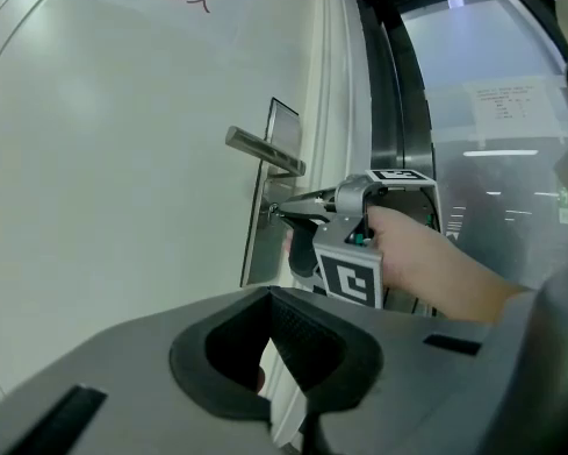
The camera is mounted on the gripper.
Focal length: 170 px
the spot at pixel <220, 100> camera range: 0.204 m.
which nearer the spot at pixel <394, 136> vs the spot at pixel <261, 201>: The spot at pixel <261, 201>.
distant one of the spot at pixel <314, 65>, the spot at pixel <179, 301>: The spot at pixel <314, 65>.
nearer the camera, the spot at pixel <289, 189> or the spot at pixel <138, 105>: The spot at pixel <138, 105>.
